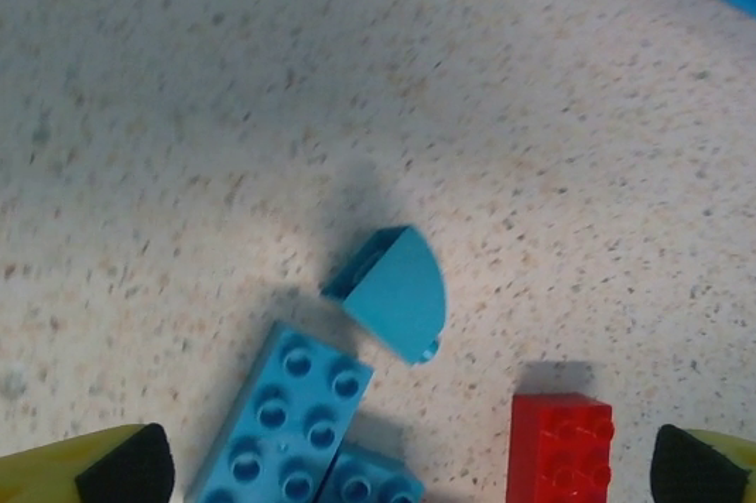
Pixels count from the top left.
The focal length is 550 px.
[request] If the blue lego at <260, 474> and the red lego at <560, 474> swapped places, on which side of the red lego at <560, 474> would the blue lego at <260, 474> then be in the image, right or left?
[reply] right
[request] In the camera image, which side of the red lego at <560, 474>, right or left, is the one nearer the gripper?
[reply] left
